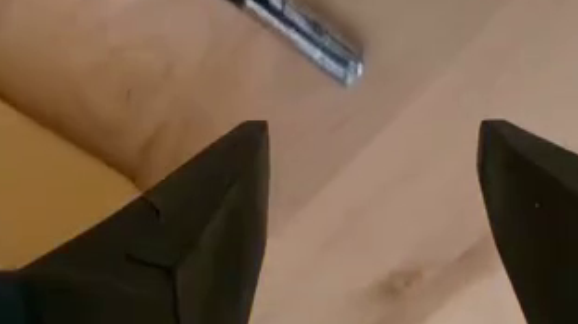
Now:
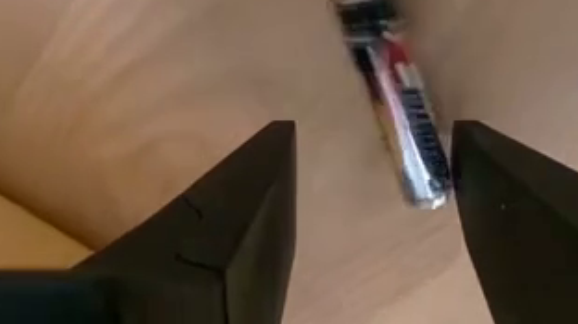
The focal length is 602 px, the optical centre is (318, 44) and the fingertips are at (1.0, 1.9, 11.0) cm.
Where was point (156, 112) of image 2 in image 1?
[120, 21]
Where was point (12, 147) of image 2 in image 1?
[4, 56]
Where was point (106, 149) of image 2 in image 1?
[82, 55]
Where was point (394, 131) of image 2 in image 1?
[300, 45]
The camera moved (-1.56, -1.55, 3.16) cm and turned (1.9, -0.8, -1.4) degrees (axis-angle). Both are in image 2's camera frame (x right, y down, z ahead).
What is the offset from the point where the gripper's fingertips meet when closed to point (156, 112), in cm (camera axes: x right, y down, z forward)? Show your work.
Match in image 1: (120, 21)
Lens distortion: small
With the camera's turn undone = (120, 21) rotated by (-1.9, 0.8, 1.4) degrees = (130, 36)
Disparity in y = 36 - 112 = -76 px
Pixels from centre = 36 - 44 = -8 px
Depth = (focal length · move down - pixels from centre · move ahead) / disparity = (602 · (-1.55) - (-8) · 3.16) / (-76) = (-933.1 - (-25.28)) / (-76) = -907.82 / (-76) = 11.9 cm
Right of the camera = (x - centre x) · depth / focal length = (156 - 318) · 11.9 / 602 = -3.2 cm
Down from the camera = (y - centre y) · depth / focal length = (112 - 44) · 11.9 / 602 = 1.3 cm
Offset = (right, down, depth) - fingertips = (-3.2, 1.3, 11.9) - (1.0, 1.9, 11.0) = (-4.2, -0.6, 0.9) cm
Would the fingertips close on that exact spot? maybe
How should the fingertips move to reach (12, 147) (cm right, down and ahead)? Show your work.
Match in image 1: (4, 56)
Lens distortion: small
With the camera's turn undone = (4, 56) rotated by (-1.9, 0.8, 1.4) degrees = (14, 68)
Disparity in y = 68 - 147 = -79 px
Pixels from centre = 68 - 44 = 24 px
Depth = (focal length · move down - pixels from centre · move ahead) / disparity = (602 · (-1.55) - 24 · 3.16) / (-79) = (-933.1 - 75.84) / (-79) = -1008.94 / (-79) = 12.8 cm
Right of the camera = (x - centre x) · depth / focal length = (12 - 318) · 12.8 / 602 = -6.5 cm
Down from the camera = (y - centre y) · depth / focal length = (147 - 44) · 12.8 / 602 = 2.2 cm
Offset = (right, down, depth) - fingertips = (-6.5, 2.2, 12.8) - (1.0, 1.9, 11.0) = (-7.5, 0.3, 1.8) cm
Would the fingertips close on that exact spot? no
